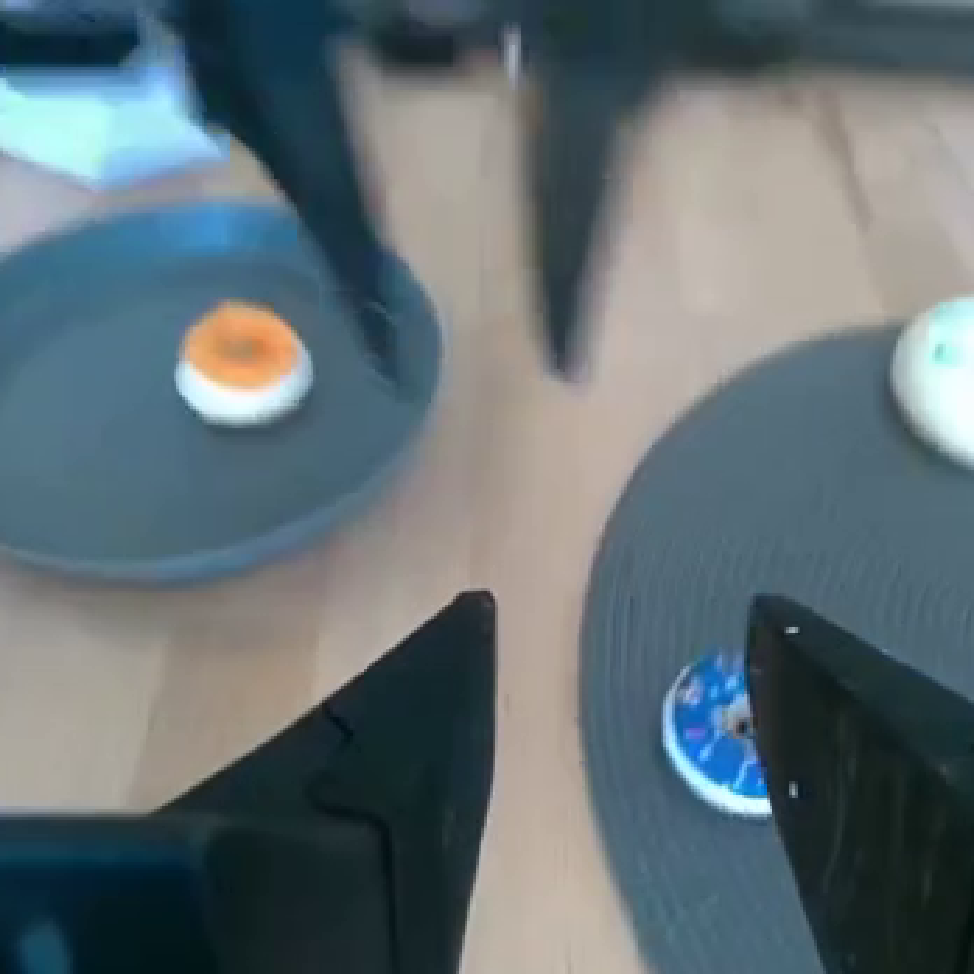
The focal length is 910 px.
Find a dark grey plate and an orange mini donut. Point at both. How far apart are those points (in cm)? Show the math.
Dark grey plate: at (60, 457), depth ≈ 32.8 cm
Orange mini donut: at (247, 365), depth ≈ 33.8 cm
Gap across the image ≈ 7.4 cm
Depth gap = 33.8 - 32.8 = 1.0 cm
Straight-line distance = sqrt(gap across the image^2 + depth gap^2) = sqrt(7.4^2 + 1.0^2) = 7.5 cm
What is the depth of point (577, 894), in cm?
24.5
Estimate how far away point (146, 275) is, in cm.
39.6
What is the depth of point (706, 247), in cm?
44.7
